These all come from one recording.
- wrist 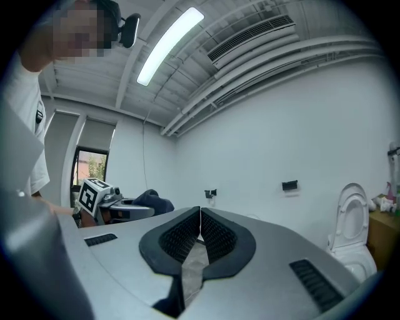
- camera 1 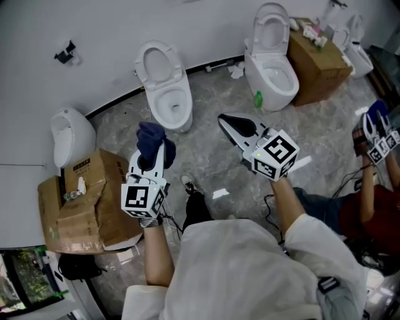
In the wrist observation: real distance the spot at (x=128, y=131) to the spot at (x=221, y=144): 191 centimetres
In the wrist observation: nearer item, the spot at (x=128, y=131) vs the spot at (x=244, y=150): the spot at (x=244, y=150)
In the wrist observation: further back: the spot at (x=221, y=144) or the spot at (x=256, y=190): the spot at (x=221, y=144)
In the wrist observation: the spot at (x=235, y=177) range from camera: 129 centimetres
